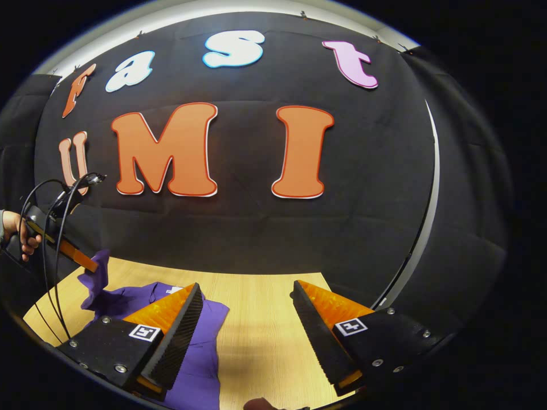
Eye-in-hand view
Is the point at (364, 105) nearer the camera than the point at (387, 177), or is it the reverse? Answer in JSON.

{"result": "point at (364, 105)"}

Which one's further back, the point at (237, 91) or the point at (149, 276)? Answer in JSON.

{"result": "point at (149, 276)"}

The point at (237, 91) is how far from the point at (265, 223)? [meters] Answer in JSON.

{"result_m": 0.450}

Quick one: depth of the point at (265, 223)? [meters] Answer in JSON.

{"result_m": 0.568}

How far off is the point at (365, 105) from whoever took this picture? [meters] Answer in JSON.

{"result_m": 0.446}

